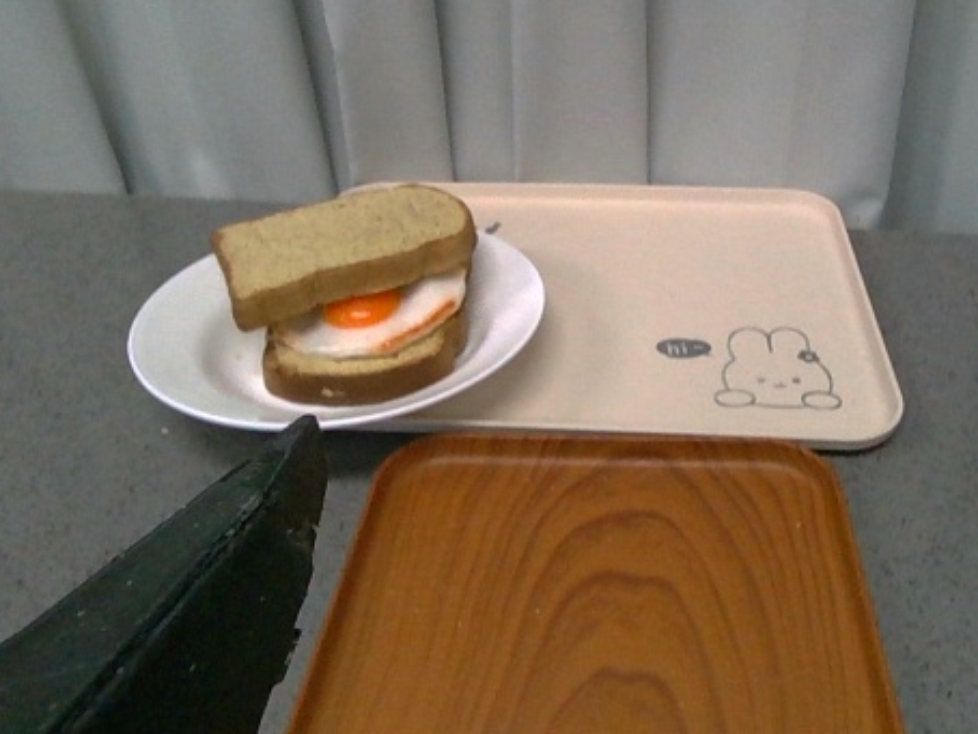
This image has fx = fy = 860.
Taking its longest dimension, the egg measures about 9.2cm.
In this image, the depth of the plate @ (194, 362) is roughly 46.8cm.
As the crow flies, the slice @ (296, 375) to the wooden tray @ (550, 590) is 17.6cm.
